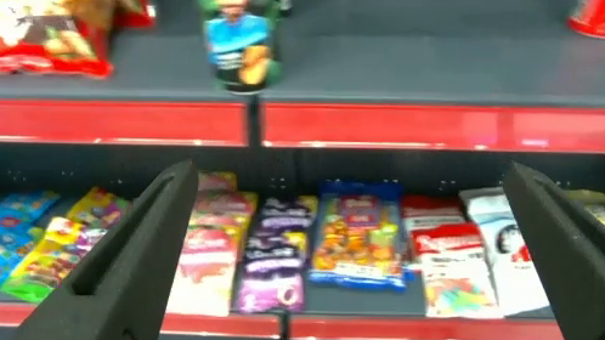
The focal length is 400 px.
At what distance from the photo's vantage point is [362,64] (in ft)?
1.396

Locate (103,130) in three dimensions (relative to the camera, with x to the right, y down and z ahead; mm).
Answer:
(-194, -38, 405)

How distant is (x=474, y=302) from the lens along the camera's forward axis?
64.5cm

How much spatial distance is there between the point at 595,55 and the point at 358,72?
0.880 ft

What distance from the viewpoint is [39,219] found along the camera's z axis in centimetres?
84.3

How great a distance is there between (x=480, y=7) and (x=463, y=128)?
27.3cm

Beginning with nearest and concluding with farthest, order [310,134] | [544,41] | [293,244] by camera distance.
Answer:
[310,134], [544,41], [293,244]

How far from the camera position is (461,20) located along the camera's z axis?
513 millimetres

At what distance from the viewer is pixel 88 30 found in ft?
1.443

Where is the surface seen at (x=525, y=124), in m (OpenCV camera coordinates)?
(0.205, -0.042, 0.359)

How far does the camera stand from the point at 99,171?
2.910ft

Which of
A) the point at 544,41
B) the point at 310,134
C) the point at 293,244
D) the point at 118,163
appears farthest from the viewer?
the point at 118,163

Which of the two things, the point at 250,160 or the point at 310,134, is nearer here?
the point at 310,134

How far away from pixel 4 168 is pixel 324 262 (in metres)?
0.738

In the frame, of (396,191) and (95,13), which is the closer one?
(95,13)

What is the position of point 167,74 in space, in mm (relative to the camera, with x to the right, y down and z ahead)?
(-138, -97, 426)

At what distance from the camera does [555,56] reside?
0.431 metres

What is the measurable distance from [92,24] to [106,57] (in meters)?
0.037

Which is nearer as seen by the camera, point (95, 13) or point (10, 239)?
point (95, 13)

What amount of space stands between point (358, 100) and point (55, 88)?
0.298 metres

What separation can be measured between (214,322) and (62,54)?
45.7 cm

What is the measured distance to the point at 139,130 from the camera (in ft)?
1.316

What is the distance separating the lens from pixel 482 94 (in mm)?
371
